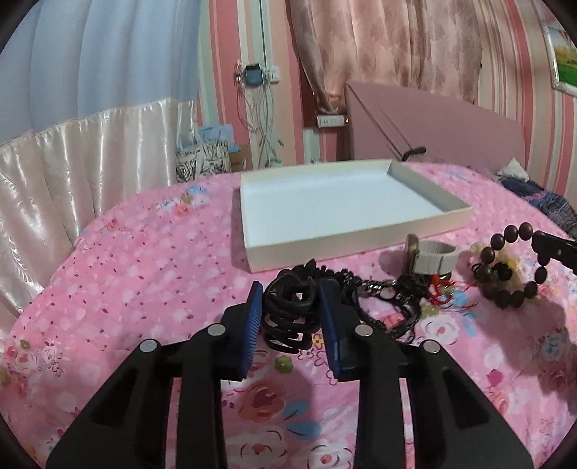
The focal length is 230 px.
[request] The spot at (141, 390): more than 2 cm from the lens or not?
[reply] Yes
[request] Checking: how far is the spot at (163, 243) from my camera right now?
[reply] 27.7 cm
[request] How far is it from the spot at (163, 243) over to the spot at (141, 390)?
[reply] 27.0 cm
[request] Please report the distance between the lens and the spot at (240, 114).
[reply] 102.8 cm
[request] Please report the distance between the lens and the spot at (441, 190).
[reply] 31.3 cm
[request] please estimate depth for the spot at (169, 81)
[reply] 49.7 cm
